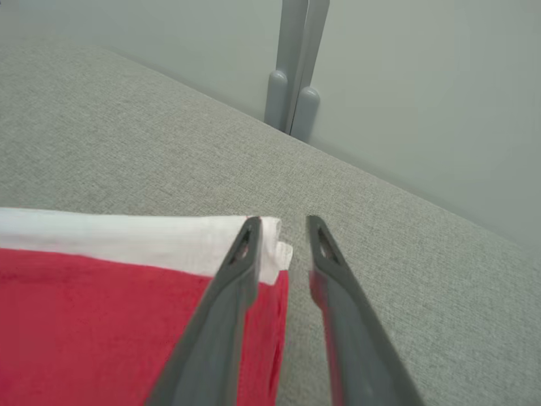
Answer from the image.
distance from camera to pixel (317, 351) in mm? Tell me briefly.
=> In this image, the depth of pixel (317, 351) is roughly 159 millimeters.
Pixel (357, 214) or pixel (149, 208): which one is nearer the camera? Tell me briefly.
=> Looking at pixel (357, 214) and pixel (149, 208), what sits nearer the lens is pixel (149, 208).
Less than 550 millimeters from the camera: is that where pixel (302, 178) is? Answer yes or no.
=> Yes
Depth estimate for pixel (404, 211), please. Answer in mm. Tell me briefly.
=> The depth of pixel (404, 211) is 238 millimeters.
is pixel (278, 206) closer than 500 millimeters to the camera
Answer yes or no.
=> Yes
